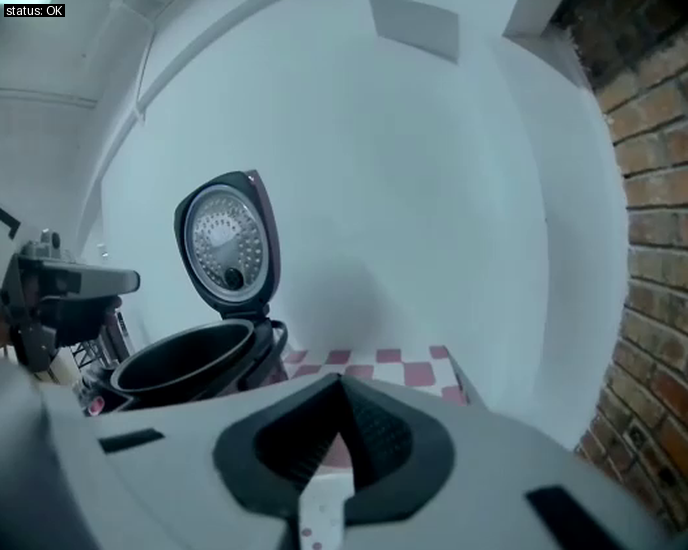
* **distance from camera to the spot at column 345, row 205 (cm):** 46.7
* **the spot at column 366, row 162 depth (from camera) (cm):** 43.2
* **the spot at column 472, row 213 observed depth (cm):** 38.3
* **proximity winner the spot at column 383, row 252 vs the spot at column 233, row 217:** spot at column 233, row 217
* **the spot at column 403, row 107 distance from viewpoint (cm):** 37.9
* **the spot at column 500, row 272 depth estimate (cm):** 38.1
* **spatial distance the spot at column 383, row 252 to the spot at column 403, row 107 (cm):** 35.9
